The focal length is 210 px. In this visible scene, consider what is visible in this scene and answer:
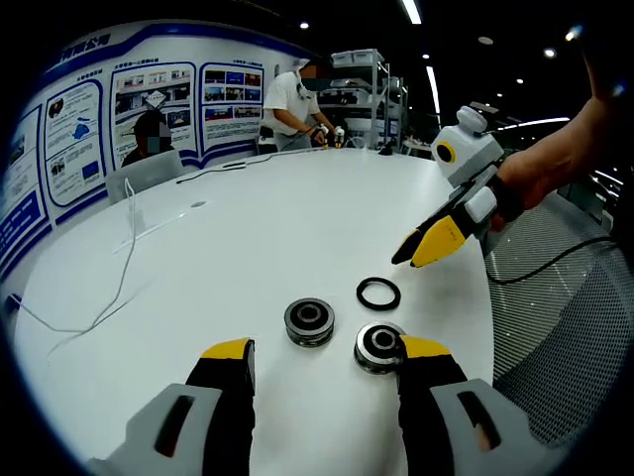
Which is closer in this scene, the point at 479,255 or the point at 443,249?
the point at 443,249

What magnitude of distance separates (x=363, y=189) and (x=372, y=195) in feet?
0.16

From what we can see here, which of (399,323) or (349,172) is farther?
(349,172)

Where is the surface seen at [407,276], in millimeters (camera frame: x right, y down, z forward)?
(103, 40, 235)

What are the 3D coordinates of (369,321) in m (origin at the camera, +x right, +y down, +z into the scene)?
(0.043, 0.072, 0.179)

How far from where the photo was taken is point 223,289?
211 mm

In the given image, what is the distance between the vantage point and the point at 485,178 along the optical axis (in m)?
0.15

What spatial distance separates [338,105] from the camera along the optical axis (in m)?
2.08

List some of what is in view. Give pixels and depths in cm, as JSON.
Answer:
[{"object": "person", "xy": [287, 104], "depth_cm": 125.0}]

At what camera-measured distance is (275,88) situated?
1.15 meters

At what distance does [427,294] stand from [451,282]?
0.05m

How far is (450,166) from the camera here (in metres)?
0.20

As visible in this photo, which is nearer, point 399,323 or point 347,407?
point 347,407

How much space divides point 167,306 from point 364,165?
0.92 m

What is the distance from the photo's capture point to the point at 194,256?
26.4 centimetres

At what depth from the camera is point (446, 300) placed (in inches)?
7.69

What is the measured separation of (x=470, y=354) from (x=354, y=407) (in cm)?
11.5

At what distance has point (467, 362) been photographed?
0.419 feet
